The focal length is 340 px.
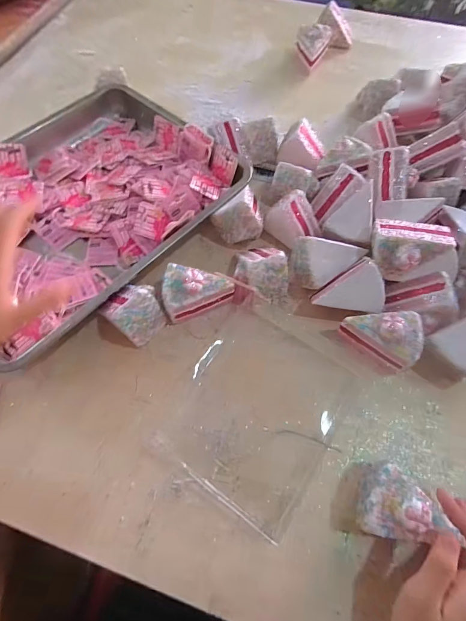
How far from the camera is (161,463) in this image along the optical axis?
0.371 m

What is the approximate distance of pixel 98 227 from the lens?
498mm

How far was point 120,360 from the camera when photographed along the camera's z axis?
1.396ft

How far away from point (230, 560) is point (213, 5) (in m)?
1.077

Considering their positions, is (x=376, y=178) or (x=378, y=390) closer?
(x=378, y=390)

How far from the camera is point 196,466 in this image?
36.6cm

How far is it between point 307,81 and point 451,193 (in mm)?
398

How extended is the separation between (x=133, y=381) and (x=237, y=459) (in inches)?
6.05

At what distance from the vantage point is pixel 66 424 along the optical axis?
38.8cm

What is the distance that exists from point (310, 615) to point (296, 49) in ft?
3.020

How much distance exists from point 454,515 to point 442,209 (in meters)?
0.371

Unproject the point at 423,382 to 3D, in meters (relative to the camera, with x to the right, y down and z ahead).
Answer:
(0.231, 0.088, 0.410)

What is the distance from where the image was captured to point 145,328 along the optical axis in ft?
1.341

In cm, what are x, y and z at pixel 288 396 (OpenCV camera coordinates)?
(6.7, 10.4, 40.7)

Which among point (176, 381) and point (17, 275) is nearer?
point (176, 381)

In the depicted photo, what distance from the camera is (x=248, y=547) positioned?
0.335 metres

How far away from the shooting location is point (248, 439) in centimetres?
38.4

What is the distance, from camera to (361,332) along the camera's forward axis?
39.4cm

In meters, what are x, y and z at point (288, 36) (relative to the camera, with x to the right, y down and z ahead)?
(0.122, -0.601, 0.741)

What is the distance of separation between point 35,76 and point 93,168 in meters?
0.342

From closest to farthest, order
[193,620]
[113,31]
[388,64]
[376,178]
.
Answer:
[193,620], [376,178], [388,64], [113,31]

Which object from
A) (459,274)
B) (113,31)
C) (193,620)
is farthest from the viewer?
(113,31)

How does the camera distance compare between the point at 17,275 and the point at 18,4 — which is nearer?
the point at 17,275
